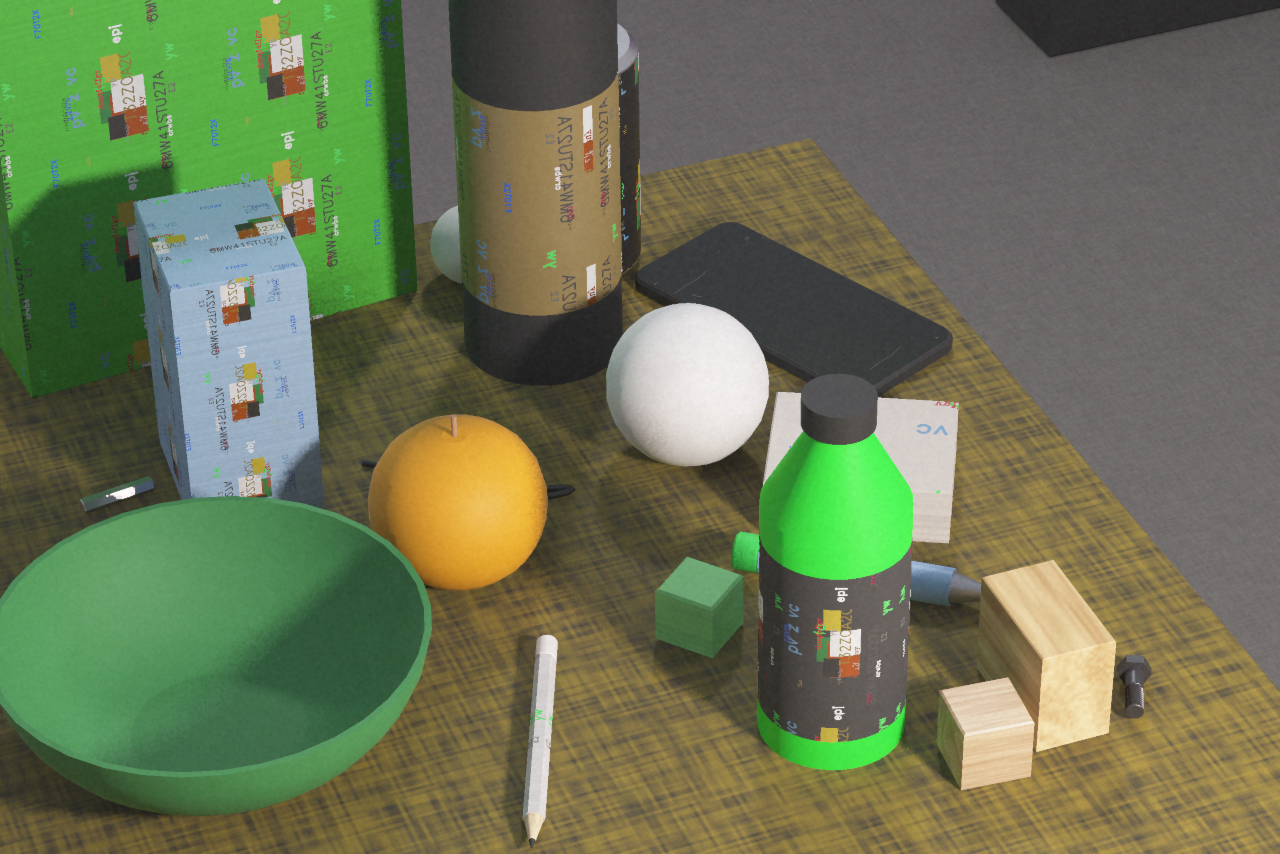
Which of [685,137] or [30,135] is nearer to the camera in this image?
[30,135]

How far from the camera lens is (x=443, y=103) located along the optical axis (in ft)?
10.56

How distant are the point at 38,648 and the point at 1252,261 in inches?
66.68

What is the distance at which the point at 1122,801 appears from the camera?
4.788ft

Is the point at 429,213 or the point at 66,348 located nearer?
the point at 66,348

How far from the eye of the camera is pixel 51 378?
1.70m

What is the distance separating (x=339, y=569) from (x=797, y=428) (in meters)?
0.23

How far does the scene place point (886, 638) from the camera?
144.6cm

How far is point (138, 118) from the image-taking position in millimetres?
1643

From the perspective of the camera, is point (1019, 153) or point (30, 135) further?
point (1019, 153)

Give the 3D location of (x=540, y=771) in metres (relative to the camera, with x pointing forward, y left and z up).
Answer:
(1.465, 0.040, -0.140)

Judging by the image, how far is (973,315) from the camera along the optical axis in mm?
2934

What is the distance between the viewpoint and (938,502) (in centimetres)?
158.6

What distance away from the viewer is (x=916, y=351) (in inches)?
67.23

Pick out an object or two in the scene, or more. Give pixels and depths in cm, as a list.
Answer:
- bottle (834, 586): 142.1 cm

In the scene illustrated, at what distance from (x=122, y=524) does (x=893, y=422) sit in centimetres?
35.0

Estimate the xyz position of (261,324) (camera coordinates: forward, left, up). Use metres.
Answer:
(1.557, 0.163, 0.044)

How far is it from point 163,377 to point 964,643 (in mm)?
376
